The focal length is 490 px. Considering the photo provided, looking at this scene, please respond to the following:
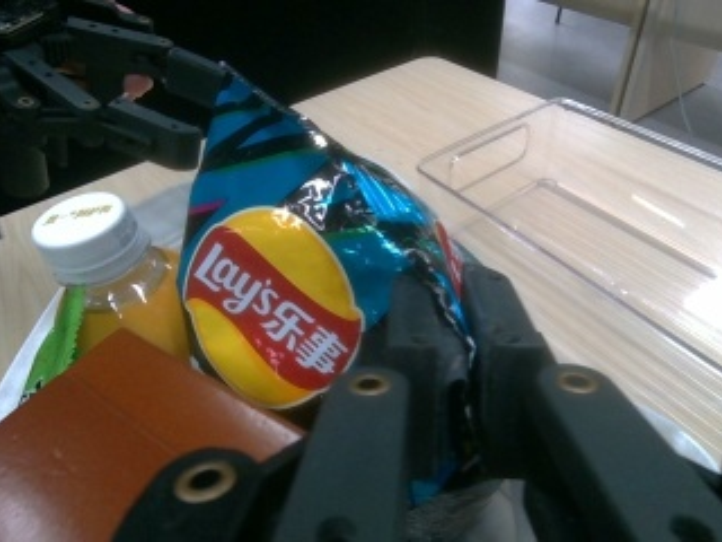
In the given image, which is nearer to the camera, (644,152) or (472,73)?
(644,152)

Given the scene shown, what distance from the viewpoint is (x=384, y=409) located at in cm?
6.5

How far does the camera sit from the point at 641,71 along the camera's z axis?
4.915 ft

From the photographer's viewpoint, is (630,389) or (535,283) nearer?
(630,389)

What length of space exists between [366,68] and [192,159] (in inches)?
53.34

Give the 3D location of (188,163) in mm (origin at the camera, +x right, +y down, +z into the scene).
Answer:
(-83, -52, 245)

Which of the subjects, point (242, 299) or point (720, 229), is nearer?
point (242, 299)

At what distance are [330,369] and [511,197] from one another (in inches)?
13.58

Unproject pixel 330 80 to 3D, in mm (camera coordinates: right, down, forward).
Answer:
(-87, -554, 1434)

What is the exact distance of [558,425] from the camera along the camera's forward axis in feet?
0.201

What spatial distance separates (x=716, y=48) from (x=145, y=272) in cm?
166.1

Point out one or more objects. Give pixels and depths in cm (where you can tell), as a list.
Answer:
- clear plastic tray [689, 260]
- orange drink bottle [93, 242]: 16.3 cm
- brown box [93, 430]

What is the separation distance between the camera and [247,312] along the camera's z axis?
0.430ft

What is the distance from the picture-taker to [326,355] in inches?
4.69

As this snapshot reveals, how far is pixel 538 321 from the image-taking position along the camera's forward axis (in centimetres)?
32.2

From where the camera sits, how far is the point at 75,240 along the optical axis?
161 millimetres

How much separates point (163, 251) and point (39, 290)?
0.886 ft

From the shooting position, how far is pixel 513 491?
0.773ft
